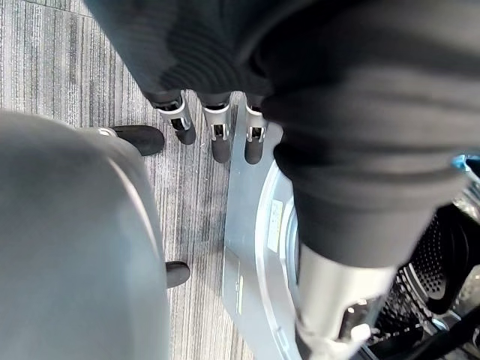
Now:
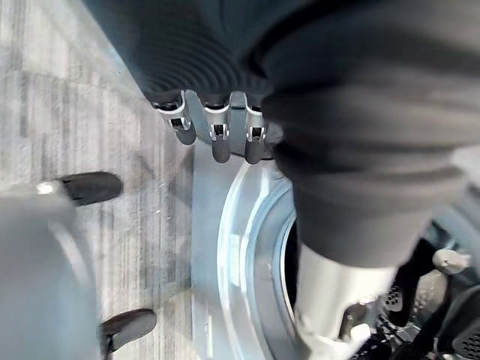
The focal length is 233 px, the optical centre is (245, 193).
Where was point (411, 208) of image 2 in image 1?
on the gripper
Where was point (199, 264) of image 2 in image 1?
[233, 227]
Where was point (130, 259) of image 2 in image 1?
[169, 215]
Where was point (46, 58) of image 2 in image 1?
out of view
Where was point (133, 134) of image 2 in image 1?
hidden
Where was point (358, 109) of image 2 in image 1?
on the gripper
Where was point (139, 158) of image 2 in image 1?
hidden
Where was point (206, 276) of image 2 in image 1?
[240, 239]
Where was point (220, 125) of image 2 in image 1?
on the gripper
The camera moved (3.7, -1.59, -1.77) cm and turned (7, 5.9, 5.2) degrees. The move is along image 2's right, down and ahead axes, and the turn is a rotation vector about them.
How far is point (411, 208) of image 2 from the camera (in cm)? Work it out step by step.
Same point in image 1: it moves with the camera, so can't triangulate
Depth by eye ~ 6.4 cm
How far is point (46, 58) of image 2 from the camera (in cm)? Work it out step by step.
Same point in image 1: out of view, so can't triangulate
Depth by eye ~ 47.0 cm
